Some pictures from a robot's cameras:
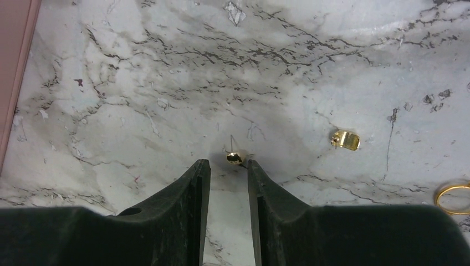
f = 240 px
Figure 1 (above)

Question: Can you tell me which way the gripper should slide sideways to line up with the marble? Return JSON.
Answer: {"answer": "left"}

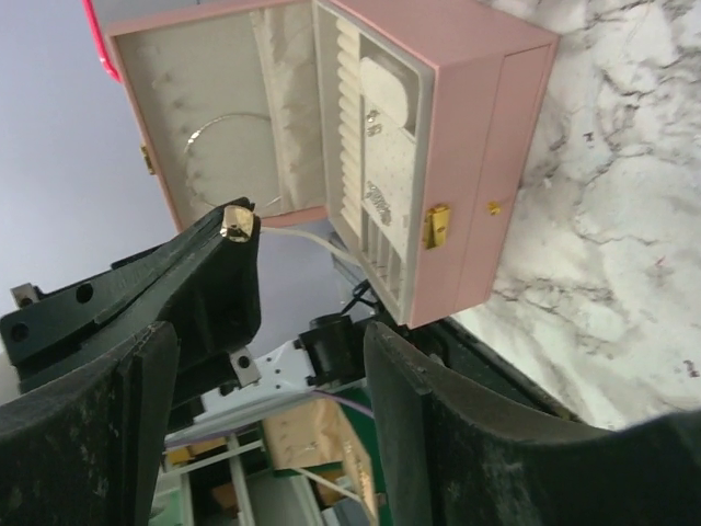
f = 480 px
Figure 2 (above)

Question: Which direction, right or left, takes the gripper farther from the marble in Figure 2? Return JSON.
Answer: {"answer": "left"}

